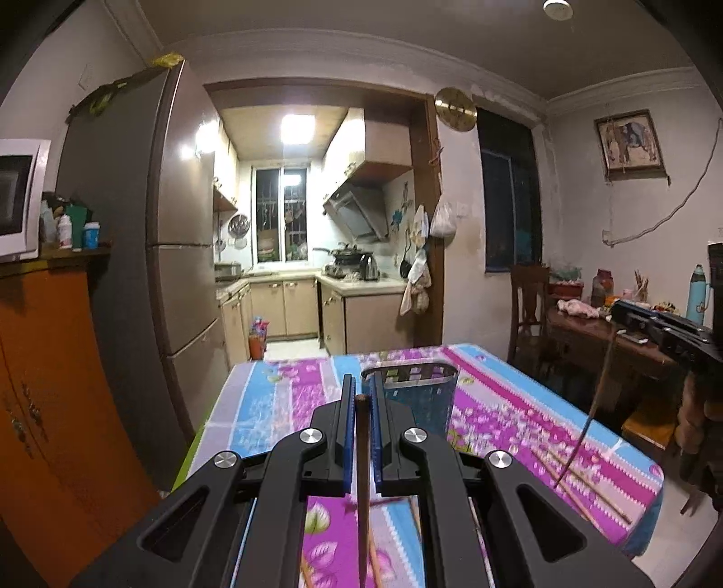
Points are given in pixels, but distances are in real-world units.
Q1. How far is pixel <151, 248> away from pixel <290, 182>?
A1. 316 cm

Q2. is pixel <373, 251> further away than 500 cm from cam
A2. no

Q3. Camera-wise, pixel <499, 327> or pixel <450, 253>, which is closer?
A3. pixel <450, 253>

Q4. In this image, is pixel <290, 182> over 600 cm away from the camera?
A4. no

Q5. For this image, determine the depth of pixel <151, 248>.
A5. 66 cm

Q6. So how far away from us is pixel <140, 322> in this picture?
A6. 69 cm

Q7. How far does pixel <480, 200> lie from the point of view of this shot?
A7. 169 cm

Q8. Can you estimate how far pixel <480, 200> is from pixel <373, 251>?
A8. 134 cm

